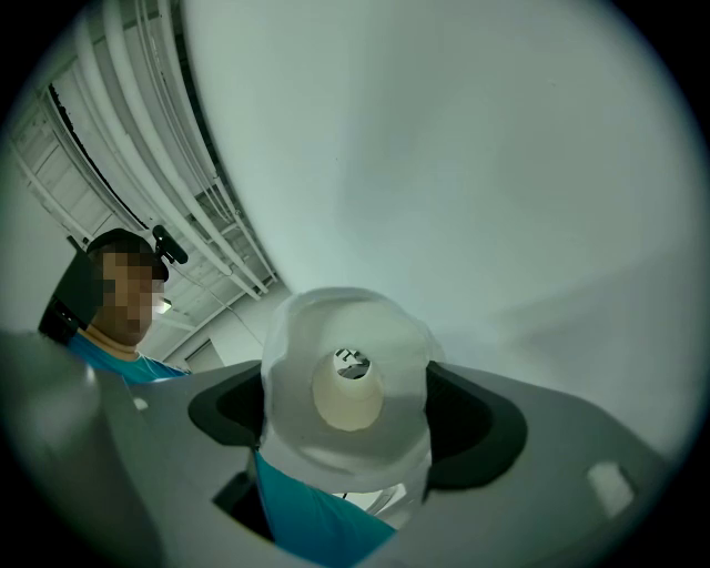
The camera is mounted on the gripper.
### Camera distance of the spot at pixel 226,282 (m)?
2.116

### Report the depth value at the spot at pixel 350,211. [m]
0.221

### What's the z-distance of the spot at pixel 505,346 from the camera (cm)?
14.5

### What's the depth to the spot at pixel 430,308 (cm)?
21.6

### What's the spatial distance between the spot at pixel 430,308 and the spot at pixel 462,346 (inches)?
3.0

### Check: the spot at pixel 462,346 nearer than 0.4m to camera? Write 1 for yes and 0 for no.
1

